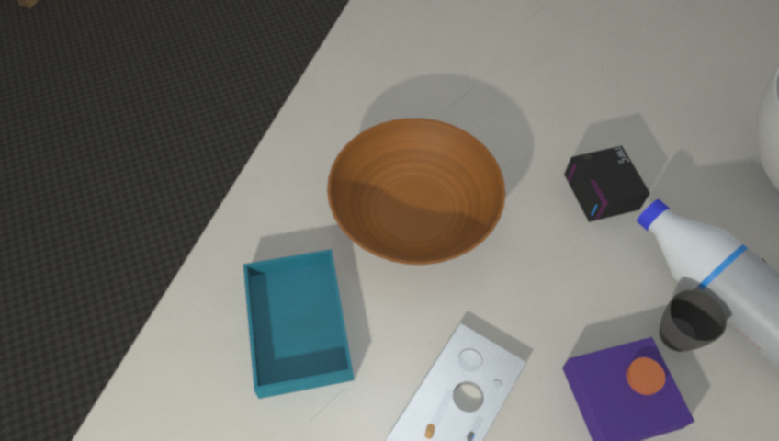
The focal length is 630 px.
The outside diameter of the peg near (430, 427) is 7 mm.
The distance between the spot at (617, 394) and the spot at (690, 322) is 114 mm.
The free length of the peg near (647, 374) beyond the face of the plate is 8 mm.
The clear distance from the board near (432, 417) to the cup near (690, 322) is 125 mm.
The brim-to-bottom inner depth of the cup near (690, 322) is 42 mm.
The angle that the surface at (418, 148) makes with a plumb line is 45 degrees.
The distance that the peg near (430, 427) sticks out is 23 mm.
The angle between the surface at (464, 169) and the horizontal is 44 degrees.
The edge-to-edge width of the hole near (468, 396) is 27 mm.
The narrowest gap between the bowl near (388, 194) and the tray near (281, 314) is 22 mm.
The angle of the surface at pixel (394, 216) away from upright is 90 degrees.
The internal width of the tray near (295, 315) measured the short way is 77 mm.
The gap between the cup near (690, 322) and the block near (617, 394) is 13 mm.
